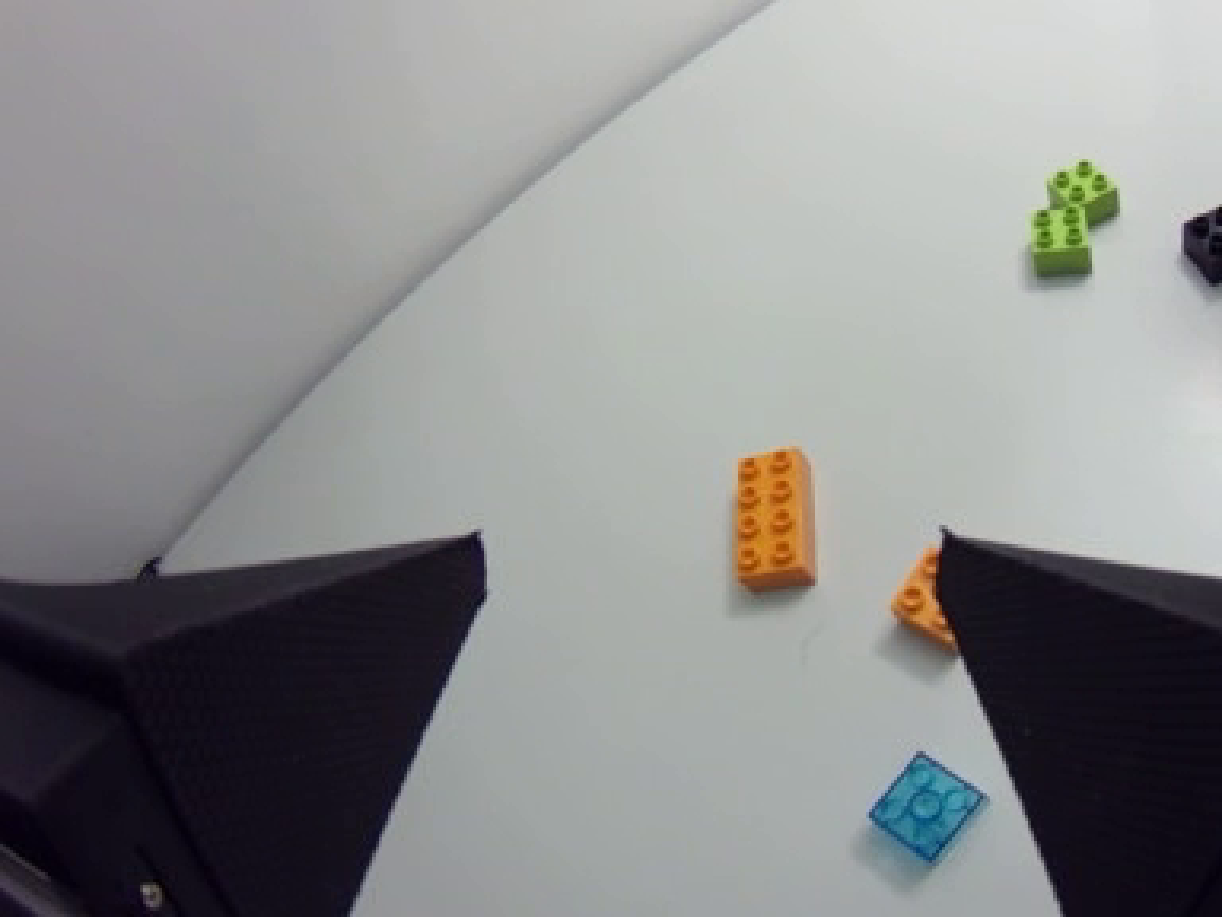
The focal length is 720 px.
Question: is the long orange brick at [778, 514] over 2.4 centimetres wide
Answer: Yes

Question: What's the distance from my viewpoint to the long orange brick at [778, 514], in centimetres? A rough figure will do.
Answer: Looks like 32 centimetres.

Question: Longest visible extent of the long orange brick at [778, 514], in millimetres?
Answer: around 65 millimetres

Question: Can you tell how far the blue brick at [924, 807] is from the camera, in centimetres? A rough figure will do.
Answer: Its depth is about 21 centimetres.

